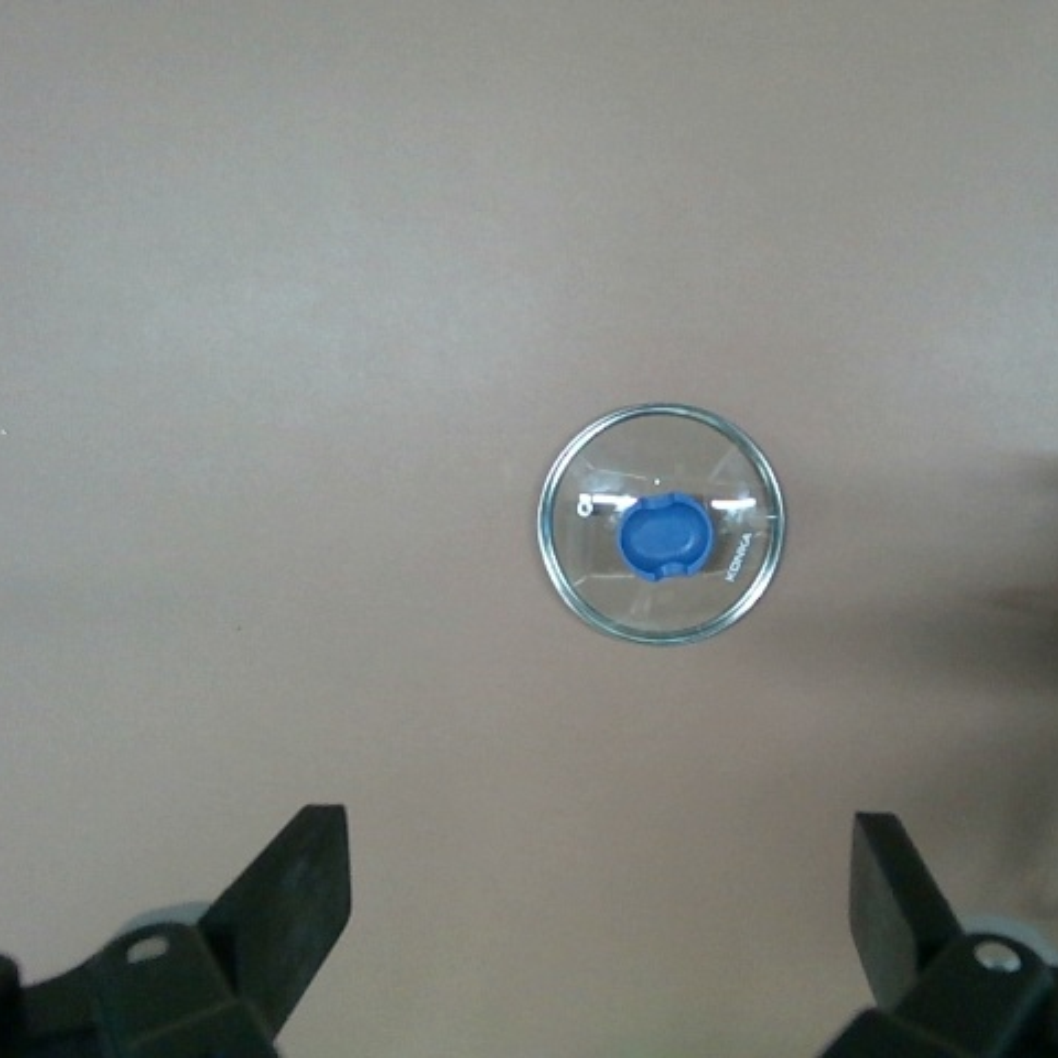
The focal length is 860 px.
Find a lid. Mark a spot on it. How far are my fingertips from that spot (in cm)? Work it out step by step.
Where the fingertips would meet: pixel (601, 861), depth ≈ 16.4 cm
Lid: pixel (660, 501), depth ≈ 56.5 cm
Ahead = object depth - fingertip depth = 56.5 - 16.4 = 40.1 cm
Right of the fingertips ≈ 1.4 cm
Down from the fingertips ≈ -8.7 cm
Distance = sqrt(ahead^2 + right^2 + down^2) = sqrt(40.1^2 + 1.4^2 + (-8.7)^2) = 41.1 cm
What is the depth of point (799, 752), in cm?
64.1
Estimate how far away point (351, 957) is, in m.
0.66
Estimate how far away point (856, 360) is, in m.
0.60
